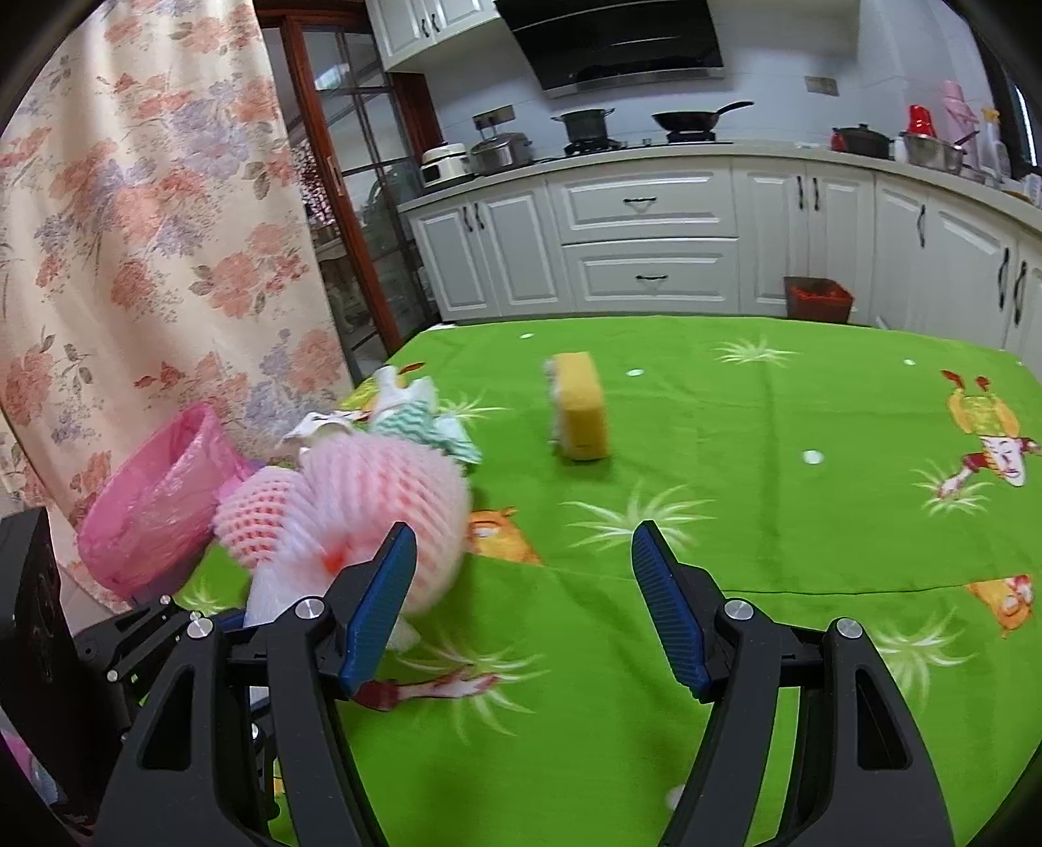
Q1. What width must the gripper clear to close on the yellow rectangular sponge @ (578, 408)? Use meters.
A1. ~0.030m

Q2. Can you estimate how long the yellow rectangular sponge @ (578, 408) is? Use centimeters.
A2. ~7.1cm

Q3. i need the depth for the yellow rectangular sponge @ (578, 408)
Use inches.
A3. ~8.8in

